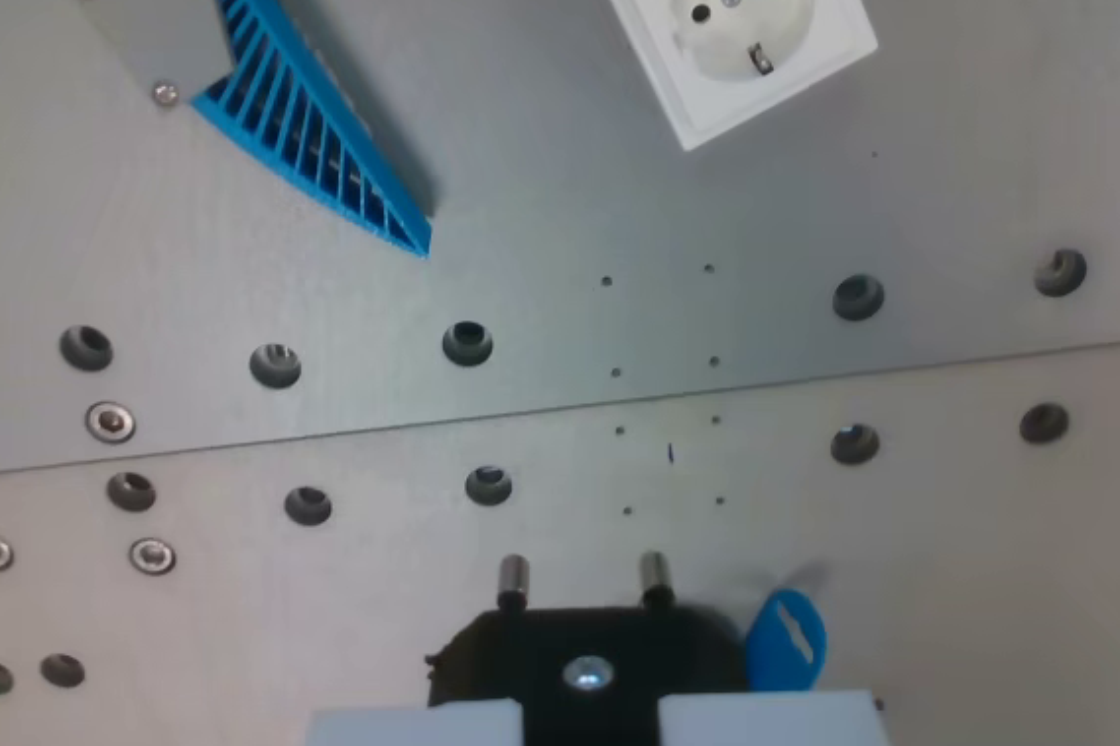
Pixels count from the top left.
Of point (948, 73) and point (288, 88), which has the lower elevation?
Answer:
Point (948, 73)
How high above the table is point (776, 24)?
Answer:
About 37 millimeters
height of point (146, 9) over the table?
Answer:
About 40 millimeters
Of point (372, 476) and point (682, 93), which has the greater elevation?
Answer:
Point (682, 93)
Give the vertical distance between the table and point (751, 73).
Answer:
About 44 millimeters
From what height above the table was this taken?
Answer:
About 392 millimeters
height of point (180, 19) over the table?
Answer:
About 39 millimeters
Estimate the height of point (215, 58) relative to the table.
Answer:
About 39 millimeters
